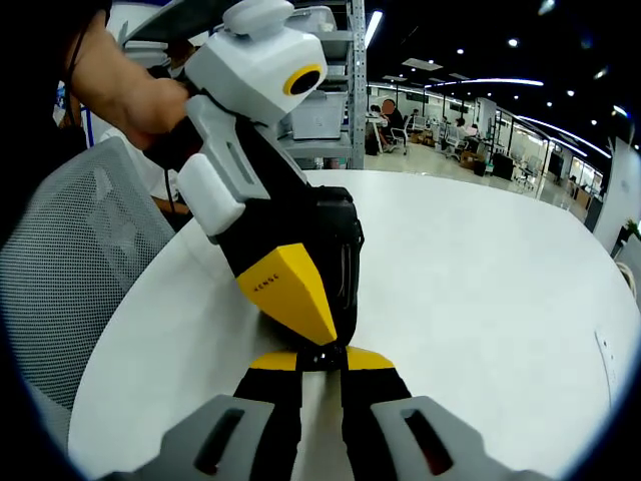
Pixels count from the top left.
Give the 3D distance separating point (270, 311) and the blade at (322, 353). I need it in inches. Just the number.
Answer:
2.1
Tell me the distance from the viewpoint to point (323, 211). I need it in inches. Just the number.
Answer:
4.2
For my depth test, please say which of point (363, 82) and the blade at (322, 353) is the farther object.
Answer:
point (363, 82)
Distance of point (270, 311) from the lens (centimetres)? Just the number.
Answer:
8.0
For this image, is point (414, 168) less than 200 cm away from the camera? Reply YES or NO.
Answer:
NO
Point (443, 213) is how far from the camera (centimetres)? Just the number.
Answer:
27.7
